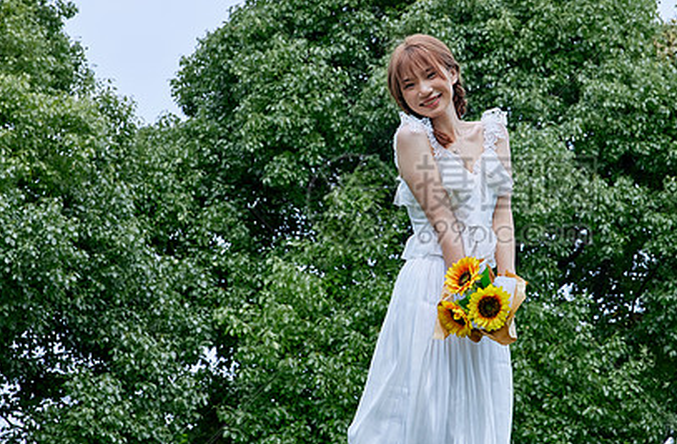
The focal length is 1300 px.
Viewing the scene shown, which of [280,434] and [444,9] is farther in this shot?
[444,9]

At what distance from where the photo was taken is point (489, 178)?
25.9ft

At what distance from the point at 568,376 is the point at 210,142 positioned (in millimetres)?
8651

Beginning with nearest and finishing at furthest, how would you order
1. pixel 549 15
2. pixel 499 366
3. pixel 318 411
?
pixel 499 366 < pixel 318 411 < pixel 549 15

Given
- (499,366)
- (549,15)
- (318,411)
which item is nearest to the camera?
(499,366)

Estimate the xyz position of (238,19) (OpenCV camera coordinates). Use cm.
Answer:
(-188, -386, 2489)

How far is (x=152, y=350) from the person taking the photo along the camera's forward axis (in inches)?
778

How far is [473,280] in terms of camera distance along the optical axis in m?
7.46

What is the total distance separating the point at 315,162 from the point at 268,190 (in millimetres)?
1944

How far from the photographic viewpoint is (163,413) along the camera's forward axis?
2031 centimetres

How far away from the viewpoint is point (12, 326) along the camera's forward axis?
1883 centimetres

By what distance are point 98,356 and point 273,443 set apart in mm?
3532

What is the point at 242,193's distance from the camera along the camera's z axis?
24065 millimetres

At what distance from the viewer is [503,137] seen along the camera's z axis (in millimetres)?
8051

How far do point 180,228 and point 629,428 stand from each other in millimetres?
8569

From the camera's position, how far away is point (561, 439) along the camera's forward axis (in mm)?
18825

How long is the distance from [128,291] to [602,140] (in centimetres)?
832

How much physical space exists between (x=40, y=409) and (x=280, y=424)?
3479mm

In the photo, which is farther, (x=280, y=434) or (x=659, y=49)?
(x=659, y=49)

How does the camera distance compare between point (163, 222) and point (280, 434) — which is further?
point (163, 222)

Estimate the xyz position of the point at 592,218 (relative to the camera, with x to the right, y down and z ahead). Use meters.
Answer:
(4.15, -0.05, 20.94)

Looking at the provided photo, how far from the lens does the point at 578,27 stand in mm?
22885

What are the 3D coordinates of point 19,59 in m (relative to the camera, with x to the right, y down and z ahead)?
(-4.93, -2.53, 20.62)
